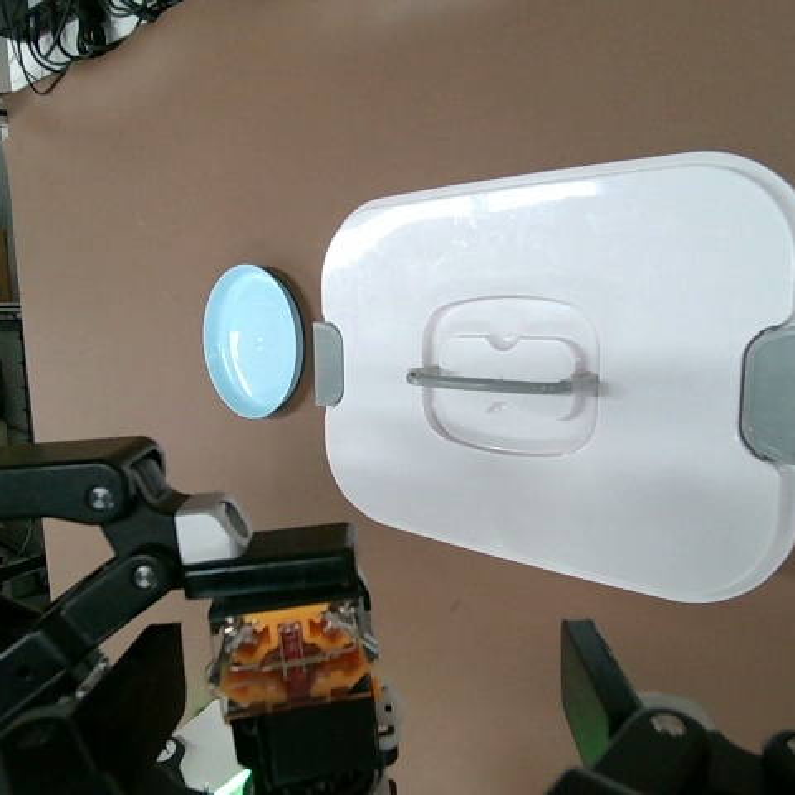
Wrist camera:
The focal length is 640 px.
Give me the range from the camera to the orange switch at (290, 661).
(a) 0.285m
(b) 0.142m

b

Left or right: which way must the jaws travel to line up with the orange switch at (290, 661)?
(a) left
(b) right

a

